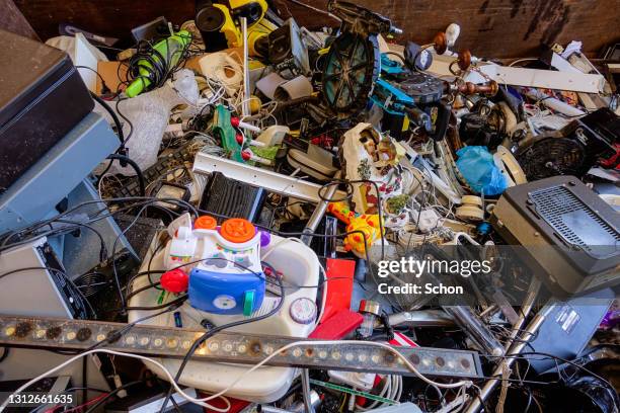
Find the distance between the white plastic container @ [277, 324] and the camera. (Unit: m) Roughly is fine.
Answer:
0.9
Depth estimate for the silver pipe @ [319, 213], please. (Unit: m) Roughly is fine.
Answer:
1.2
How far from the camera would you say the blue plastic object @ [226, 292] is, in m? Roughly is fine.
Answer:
0.8
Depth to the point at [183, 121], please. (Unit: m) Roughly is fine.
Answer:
1.4
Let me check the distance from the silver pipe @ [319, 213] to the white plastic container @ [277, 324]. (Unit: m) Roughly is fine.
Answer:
0.4
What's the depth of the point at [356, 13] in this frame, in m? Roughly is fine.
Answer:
1.2
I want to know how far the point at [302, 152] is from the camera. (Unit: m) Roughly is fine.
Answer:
1.3
